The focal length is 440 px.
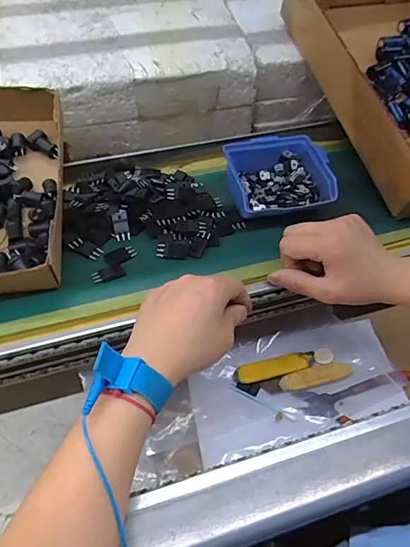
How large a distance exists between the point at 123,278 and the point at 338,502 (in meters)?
0.252

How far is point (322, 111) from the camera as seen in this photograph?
64.5cm

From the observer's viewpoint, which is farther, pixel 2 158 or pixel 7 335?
pixel 2 158

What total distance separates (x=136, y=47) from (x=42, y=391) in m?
0.429

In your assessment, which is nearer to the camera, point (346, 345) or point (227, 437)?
point (227, 437)

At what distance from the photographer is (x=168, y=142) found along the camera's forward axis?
1.985 feet

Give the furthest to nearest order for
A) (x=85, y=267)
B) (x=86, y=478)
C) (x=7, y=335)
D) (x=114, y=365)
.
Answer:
(x=85, y=267) > (x=7, y=335) > (x=114, y=365) > (x=86, y=478)

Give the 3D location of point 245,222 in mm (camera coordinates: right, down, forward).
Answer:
(43, -54, 463)

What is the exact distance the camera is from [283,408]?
1.470 feet

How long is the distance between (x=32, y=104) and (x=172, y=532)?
43.0cm

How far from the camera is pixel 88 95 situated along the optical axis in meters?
0.521

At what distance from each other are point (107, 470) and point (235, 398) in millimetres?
211

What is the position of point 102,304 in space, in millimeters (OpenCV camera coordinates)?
(-91, 27, 384)

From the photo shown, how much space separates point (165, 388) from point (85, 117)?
15.42 inches

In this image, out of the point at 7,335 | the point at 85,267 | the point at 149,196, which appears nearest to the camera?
the point at 7,335

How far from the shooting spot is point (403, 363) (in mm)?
500

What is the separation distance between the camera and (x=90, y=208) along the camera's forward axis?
44.8cm

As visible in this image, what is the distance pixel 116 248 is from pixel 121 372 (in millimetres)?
179

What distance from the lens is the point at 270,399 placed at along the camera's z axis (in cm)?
45.2

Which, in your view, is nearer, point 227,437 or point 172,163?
point 227,437

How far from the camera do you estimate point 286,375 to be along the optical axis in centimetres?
46.5

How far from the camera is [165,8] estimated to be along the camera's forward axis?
0.611m

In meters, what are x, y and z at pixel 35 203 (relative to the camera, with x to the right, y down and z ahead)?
(-0.169, -0.070, 0.436)
